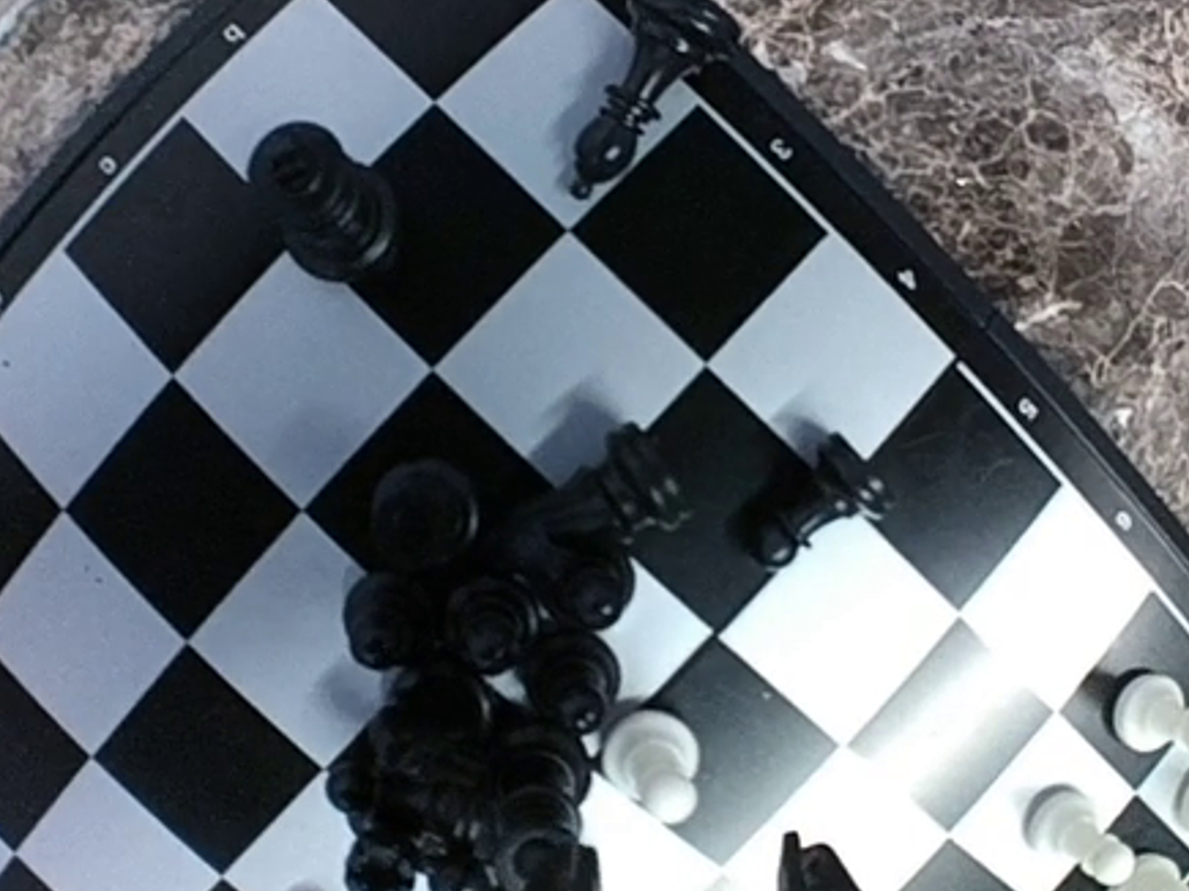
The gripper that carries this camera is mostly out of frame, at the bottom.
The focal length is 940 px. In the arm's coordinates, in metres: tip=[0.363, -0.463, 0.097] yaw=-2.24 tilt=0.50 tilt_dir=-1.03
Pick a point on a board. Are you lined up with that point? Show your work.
Board: at (94, 537)
Going straight down, the gripper lands at: (628, 740)
Offset right in the image ~ -0.090 m
Offset up in the image ~ 0.033 m
Image right, in the arm's axes = (cos(yaw), sin(yaw)) = (cos(-2.24), sin(-2.24)) = (-0.620, -0.784)
Image up, in the arm's axes = (-sin(yaw), cos(yaw)) = (0.784, -0.620)
Move = offset right * image right + offset up * image up = -0.090 * (-0.620, -0.784) + 0.033 * (0.784, -0.620) = (0.082, 0.050) m
Target = tip + move = (0.363, -0.463) + (0.082, 0.050) = (0.445, -0.413) m
Length of the move = sqrt(0.082**2 + 0.050**2) = 0.096 m
Lined up (within 0.02 m)? 0.096 >= 0.02, so no
